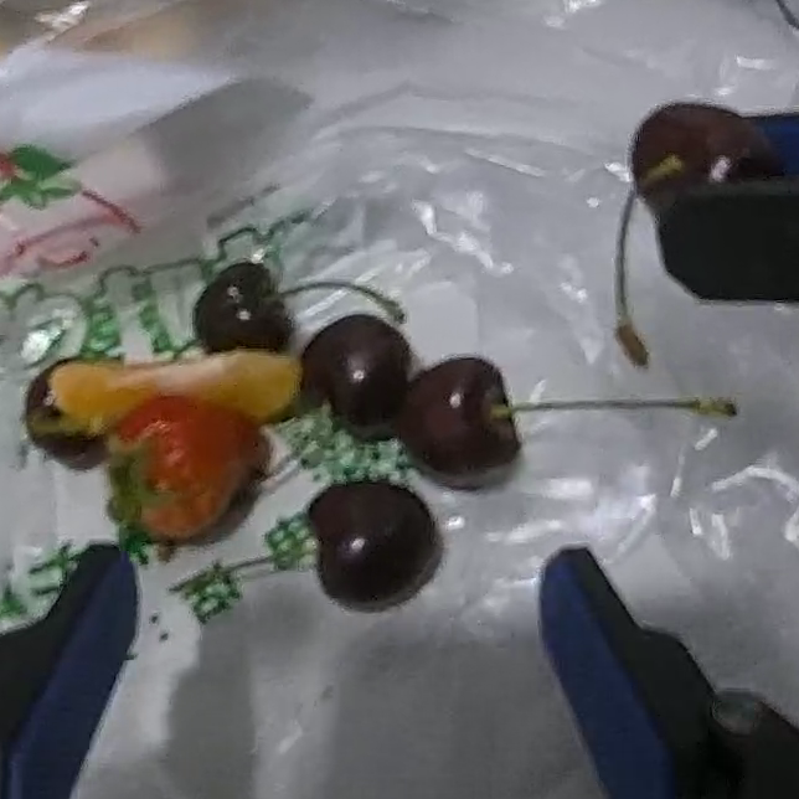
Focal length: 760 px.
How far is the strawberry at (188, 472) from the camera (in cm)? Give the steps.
Physical size: about 3.1 cm
Edges: (188, 397), (188, 540)
Apparent size = 540 - 397 = 143 px
Distance = focal length * physical size / apparent size = 760 * 3.1 / 143 = 16.5 cm
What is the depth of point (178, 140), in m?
0.199
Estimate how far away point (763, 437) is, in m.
0.157
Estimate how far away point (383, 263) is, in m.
0.221
